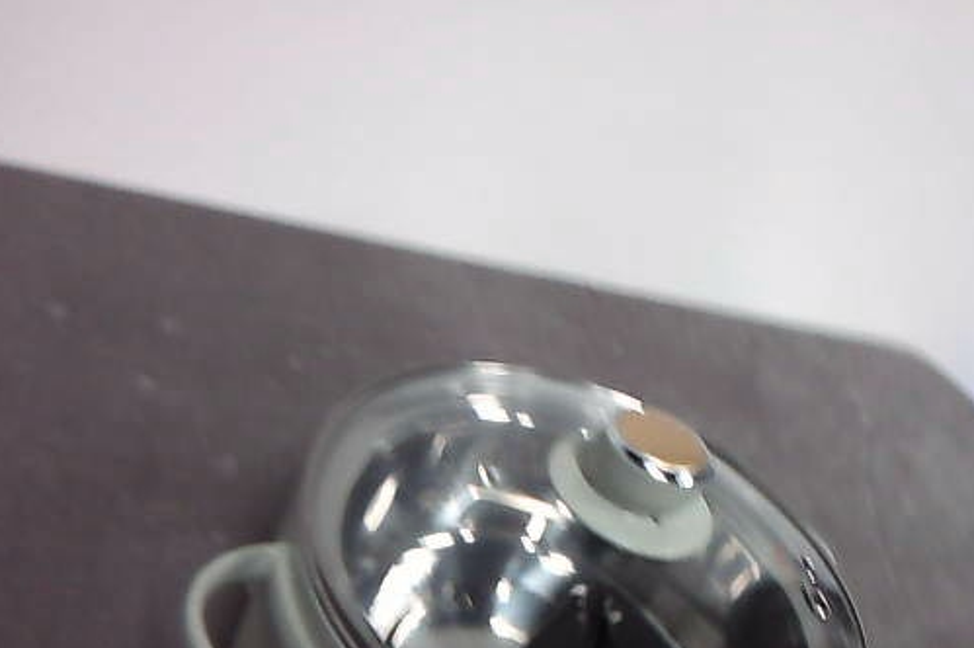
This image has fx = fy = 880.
(1) For my lab report, what is the width of the small chrome-capped knob?
A. 54 mm
B. 31 mm
Solution: A
